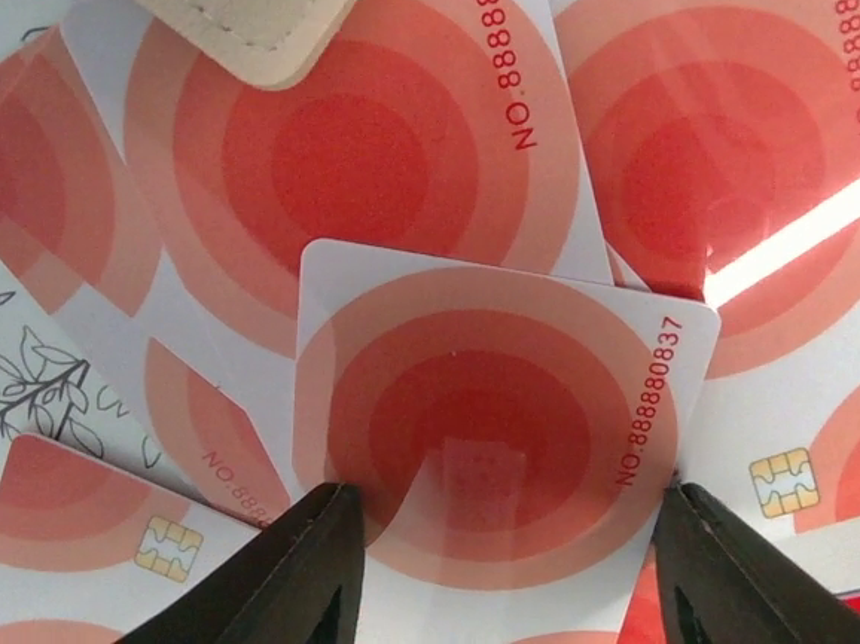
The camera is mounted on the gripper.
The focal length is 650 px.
1. Tell me the horizontal and vertical moves to align the end effector with the white red-dot card @ <491, 406>. Reply in plain English.
To center the white red-dot card @ <491, 406> on the tool axis, the gripper moves 0.003 m left and 0.018 m up.
